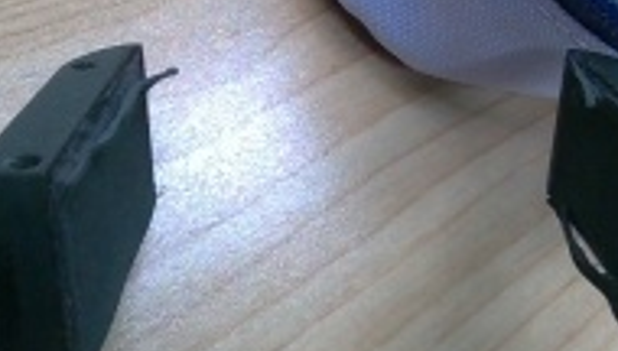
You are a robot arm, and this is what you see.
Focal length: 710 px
the point at (512,203) depth from viewpoint: 4.9 in
deeper of the point at (557,209) and the point at (385,138): the point at (385,138)
the point at (167,157) / the point at (557,209) distance: 2.2 in
Euclidean distance the point at (544,212) to the point at (385,138): 1.3 in
the point at (167,157) range from camera: 4.3 in
spatial distance the point at (271,79) to the point at (180,300): 1.6 in
farthest of the point at (544,212) and the point at (180,300): the point at (544,212)
the point at (271,79) distance from lens: 4.7 in
